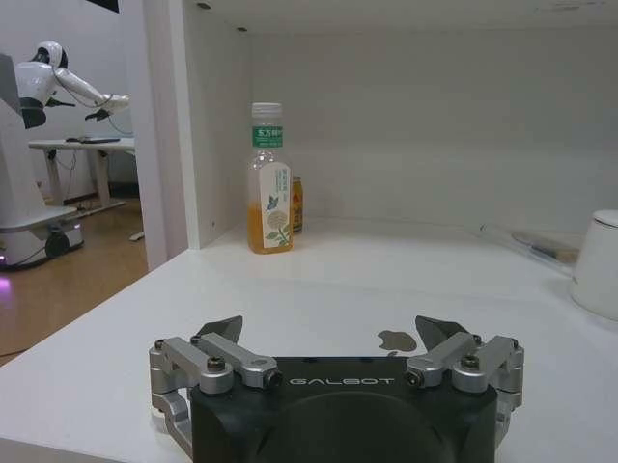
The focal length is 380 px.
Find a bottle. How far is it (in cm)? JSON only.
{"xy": [268, 209], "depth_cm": 51.8}
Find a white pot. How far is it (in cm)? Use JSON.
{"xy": [595, 275], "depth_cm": 38.0}
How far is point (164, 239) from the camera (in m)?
0.835
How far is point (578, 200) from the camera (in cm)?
64.8
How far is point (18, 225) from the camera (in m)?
2.302
